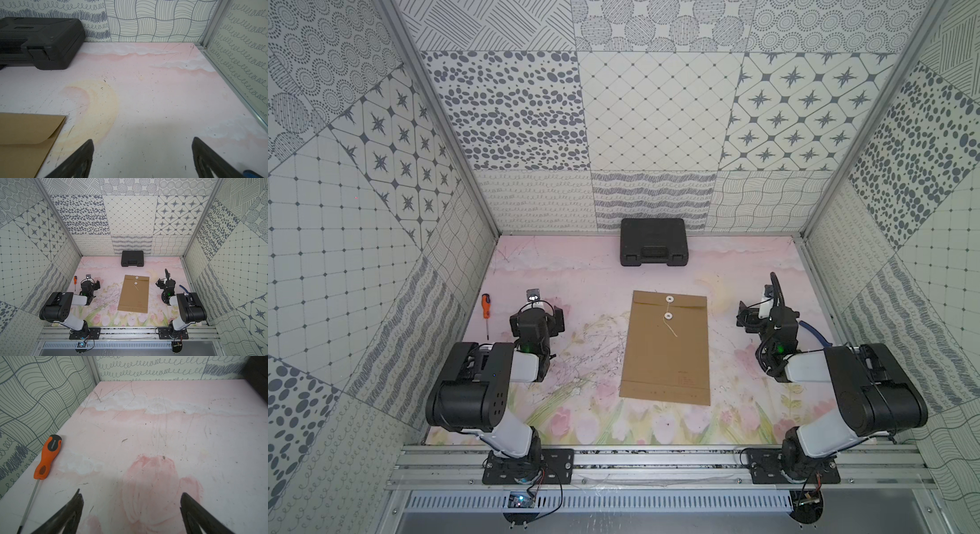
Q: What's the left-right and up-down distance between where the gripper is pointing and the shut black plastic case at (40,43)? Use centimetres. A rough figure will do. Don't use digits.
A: Left twenty-two centimetres; up seven centimetres.
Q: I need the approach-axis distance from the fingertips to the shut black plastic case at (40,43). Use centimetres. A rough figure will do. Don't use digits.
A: Seventeen centimetres.
